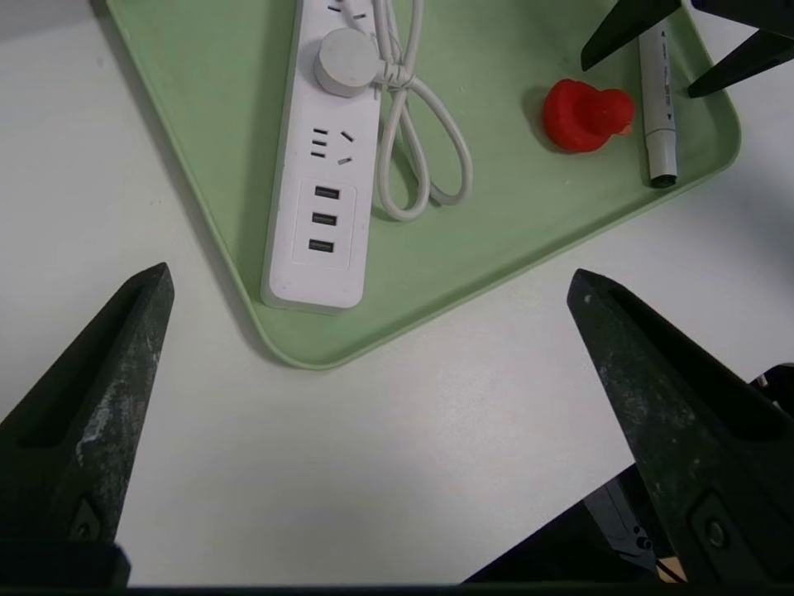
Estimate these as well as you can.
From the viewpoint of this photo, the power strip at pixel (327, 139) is 27.3 centimetres away.
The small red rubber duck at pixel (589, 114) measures 5.1 centimetres across.
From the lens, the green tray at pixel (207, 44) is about 29.6 centimetres away.
